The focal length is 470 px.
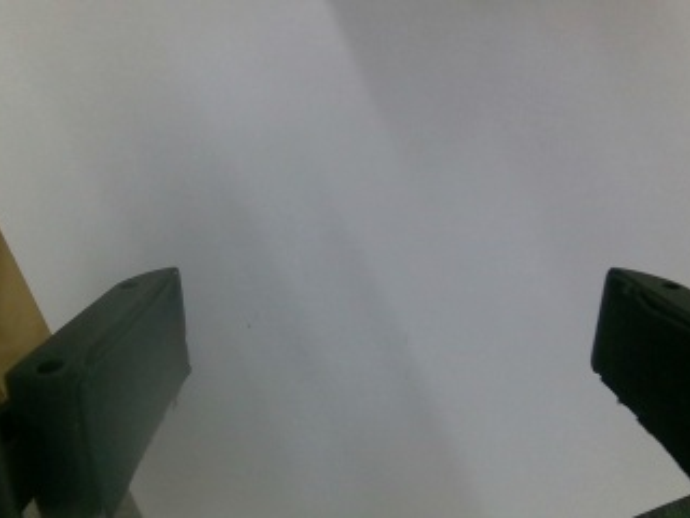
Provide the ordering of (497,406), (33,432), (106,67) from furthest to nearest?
(497,406) > (106,67) > (33,432)

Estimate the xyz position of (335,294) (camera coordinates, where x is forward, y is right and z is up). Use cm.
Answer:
(26.6, -0.5, -2.0)

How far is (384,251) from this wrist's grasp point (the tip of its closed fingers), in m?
0.15

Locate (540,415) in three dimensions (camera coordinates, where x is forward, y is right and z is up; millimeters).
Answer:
(280, 117, -94)

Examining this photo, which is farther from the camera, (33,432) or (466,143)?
(466,143)

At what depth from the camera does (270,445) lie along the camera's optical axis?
0.905ft

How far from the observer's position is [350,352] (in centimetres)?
27.0

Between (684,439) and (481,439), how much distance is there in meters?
0.23

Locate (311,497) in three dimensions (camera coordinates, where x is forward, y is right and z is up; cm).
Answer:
(28.1, -2.0, -14.3)

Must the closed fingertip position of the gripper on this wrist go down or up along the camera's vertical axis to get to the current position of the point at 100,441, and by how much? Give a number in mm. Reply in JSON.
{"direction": "down", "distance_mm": 17}

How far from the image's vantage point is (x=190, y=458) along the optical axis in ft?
0.90

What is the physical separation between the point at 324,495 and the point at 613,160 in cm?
25.7

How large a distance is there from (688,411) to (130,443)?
0.08 meters

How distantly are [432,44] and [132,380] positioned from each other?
0.24 meters

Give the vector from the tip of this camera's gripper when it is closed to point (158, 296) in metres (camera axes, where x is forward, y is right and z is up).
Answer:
(-0.034, -0.040, 0.000)

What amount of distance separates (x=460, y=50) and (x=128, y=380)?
0.24 metres

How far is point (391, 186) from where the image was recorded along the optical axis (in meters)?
0.26

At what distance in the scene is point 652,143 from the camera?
0.26 meters

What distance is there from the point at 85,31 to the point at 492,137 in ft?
0.73

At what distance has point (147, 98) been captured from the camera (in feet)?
0.81

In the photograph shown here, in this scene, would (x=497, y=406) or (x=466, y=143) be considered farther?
(x=497, y=406)

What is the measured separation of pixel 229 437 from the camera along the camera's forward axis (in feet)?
0.90

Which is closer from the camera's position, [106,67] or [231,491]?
[106,67]

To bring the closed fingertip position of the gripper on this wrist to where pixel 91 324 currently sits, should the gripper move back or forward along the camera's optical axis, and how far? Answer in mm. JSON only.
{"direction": "back", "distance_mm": 44}

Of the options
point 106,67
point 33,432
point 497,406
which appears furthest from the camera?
point 497,406

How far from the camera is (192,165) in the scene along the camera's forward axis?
253mm

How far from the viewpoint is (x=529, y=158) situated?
0.26 m
